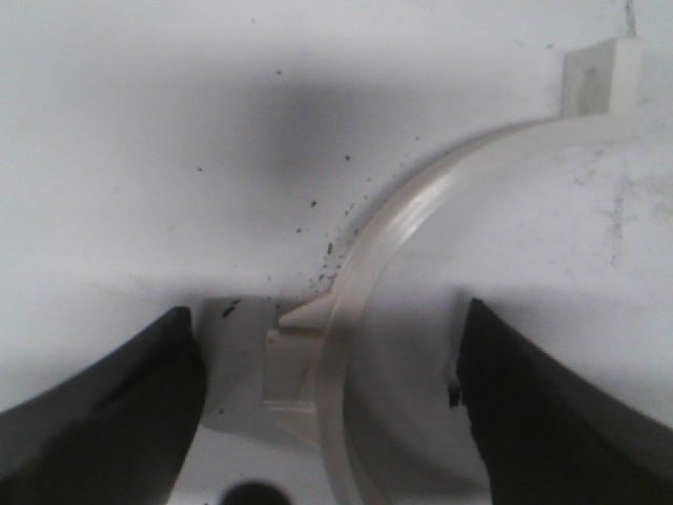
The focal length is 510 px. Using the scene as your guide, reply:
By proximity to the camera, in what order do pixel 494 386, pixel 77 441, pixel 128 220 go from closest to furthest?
pixel 77 441
pixel 494 386
pixel 128 220

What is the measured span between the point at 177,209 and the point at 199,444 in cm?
5.9

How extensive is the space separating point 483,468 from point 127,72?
0.13 m

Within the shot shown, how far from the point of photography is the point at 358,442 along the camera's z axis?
131 mm

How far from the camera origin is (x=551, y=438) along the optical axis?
8.0cm

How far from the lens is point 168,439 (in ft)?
0.33

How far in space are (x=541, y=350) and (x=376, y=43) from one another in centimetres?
7.6

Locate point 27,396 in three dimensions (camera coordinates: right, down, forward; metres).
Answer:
(-0.075, 0.041, 0.126)

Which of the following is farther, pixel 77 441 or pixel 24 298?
pixel 24 298

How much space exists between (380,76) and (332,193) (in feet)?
0.10

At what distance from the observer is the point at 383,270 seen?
0.12 metres

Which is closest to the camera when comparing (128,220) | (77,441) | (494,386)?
(77,441)

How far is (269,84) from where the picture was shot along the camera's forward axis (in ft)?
0.40

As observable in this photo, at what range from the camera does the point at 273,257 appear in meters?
0.12

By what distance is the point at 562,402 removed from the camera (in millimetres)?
79

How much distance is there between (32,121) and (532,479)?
127 mm

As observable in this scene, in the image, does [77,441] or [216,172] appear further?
[216,172]

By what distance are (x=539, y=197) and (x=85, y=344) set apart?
11.6 centimetres

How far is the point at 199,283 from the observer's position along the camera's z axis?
0.12 metres

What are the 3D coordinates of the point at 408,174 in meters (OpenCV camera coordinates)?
(0.017, -0.013, 0.124)

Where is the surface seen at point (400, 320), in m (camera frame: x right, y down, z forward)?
(0.016, 0.023, 0.128)

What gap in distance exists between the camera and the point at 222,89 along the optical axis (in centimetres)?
12.1
